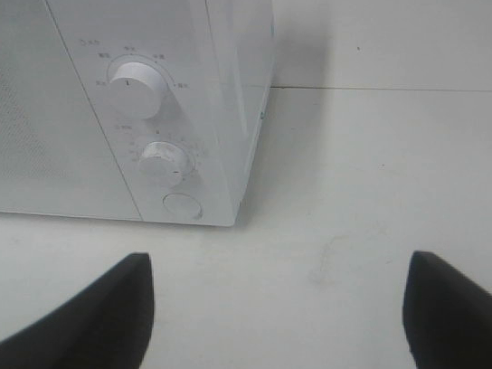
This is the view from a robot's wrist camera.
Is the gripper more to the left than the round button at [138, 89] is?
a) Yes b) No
b

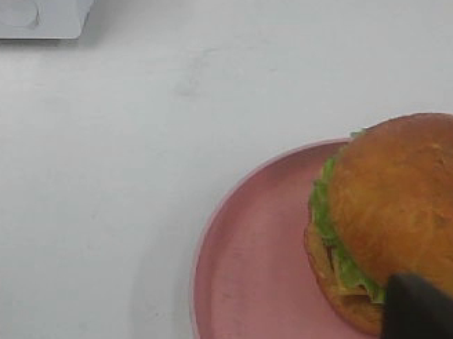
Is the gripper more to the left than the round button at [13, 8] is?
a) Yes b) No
b

